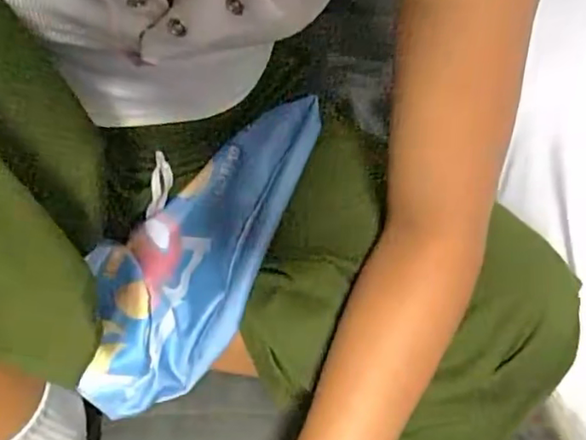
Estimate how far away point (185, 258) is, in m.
0.430
